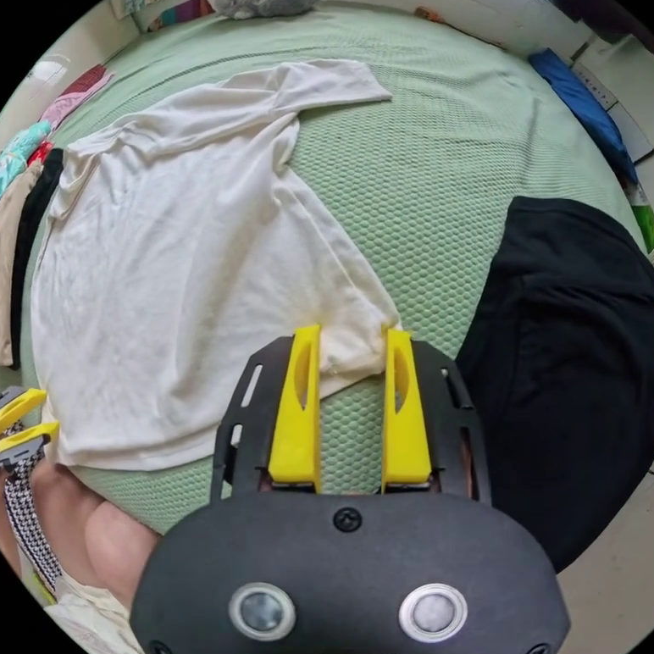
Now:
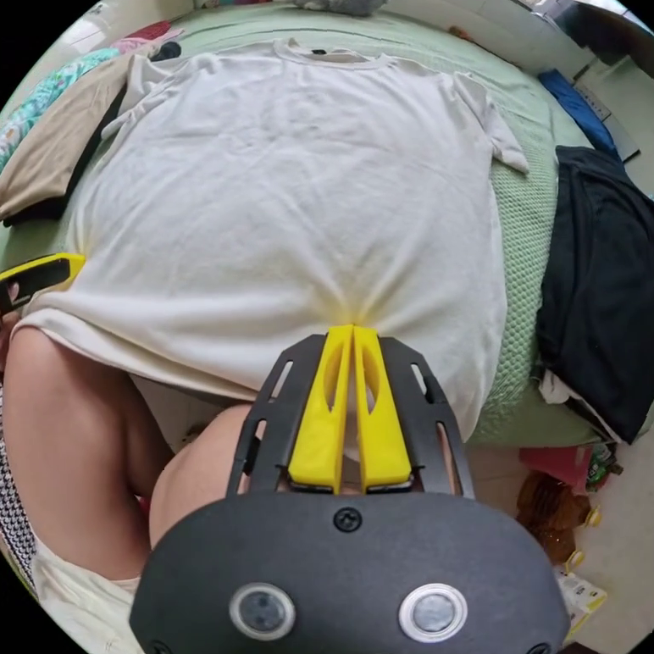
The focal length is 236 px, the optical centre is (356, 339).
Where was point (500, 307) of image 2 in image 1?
hidden
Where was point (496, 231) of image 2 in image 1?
hidden
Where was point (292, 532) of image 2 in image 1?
on the gripper
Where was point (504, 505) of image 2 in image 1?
hidden
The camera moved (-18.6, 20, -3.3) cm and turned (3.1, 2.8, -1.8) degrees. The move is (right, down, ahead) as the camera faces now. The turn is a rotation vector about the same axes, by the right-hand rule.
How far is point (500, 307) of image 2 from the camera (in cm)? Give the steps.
Same point in image 1: hidden, so can't triangulate
Estimated depth ≈ 17.1 cm
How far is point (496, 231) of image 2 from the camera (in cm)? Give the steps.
Same point in image 1: hidden, so can't triangulate
Estimated depth ≈ 18.1 cm
